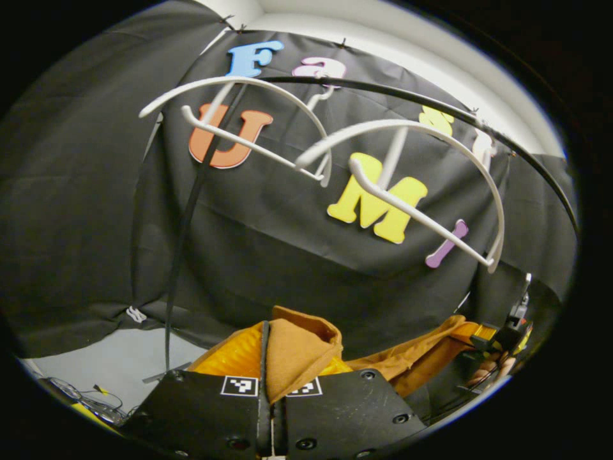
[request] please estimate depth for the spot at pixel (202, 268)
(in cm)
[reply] roughly 65.2 centimetres
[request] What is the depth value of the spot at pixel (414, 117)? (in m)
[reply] roughly 0.549 metres
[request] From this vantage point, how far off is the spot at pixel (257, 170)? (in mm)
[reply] roughly 579 millimetres
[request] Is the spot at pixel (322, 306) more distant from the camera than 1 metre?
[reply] no
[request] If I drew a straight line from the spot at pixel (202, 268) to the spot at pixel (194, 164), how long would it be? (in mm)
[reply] roughly 423 millimetres
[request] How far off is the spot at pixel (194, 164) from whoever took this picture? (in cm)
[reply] roughly 56.5 centimetres
